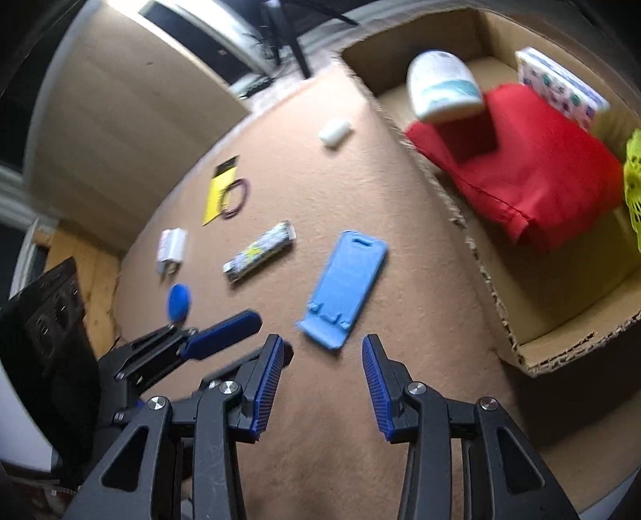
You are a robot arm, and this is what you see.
A ruler laid along the blue phone stand would read about 3.2 inches.
Of the two, the blue phone stand and the white bottle, the farther is the blue phone stand.
The white bottle seen at column 442, row 90 and the blue phone stand seen at column 346, row 280 are 5.2 inches apart.
